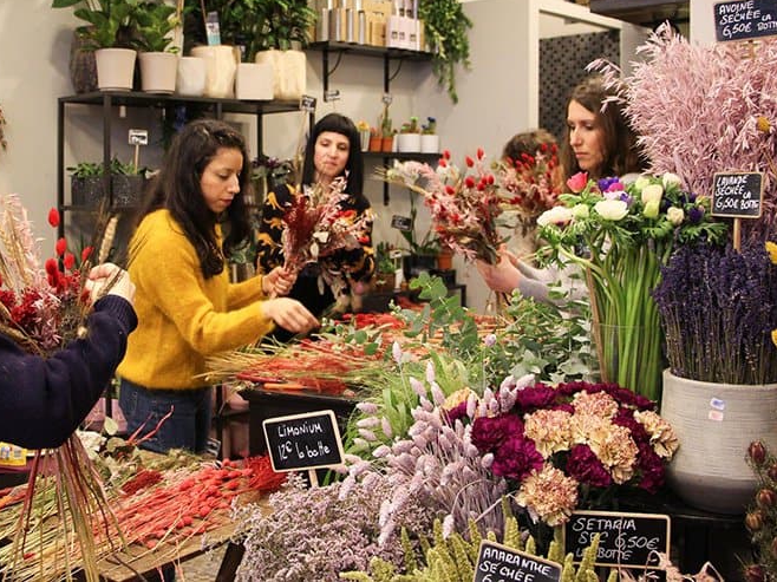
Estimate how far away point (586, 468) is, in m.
1.27
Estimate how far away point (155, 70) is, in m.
4.38
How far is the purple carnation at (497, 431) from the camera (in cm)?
132.1
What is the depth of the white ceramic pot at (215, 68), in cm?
466.8
